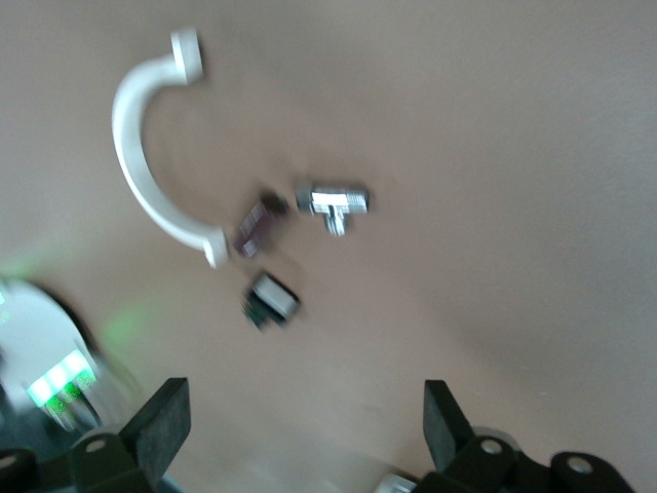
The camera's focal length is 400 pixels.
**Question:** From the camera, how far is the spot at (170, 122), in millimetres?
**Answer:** ~356mm

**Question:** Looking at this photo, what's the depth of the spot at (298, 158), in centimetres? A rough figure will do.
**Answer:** ~33cm

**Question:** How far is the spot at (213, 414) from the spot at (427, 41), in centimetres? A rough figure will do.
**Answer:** ~54cm

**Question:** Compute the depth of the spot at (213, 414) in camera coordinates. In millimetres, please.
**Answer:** ~576mm

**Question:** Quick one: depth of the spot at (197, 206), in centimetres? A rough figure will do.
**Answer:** ~39cm

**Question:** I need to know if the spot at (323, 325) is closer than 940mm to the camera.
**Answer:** yes

